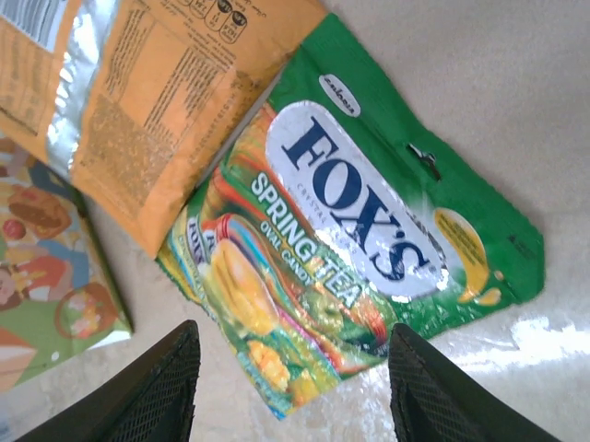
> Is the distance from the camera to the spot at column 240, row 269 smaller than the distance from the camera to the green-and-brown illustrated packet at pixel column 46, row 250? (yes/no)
Yes
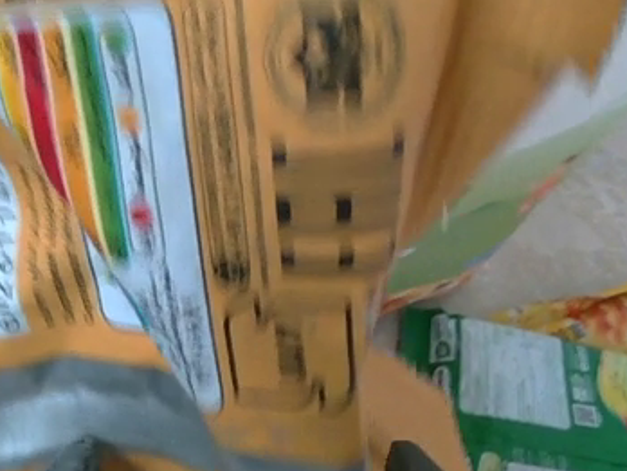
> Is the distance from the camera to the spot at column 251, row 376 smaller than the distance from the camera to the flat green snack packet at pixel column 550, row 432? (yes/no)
Yes
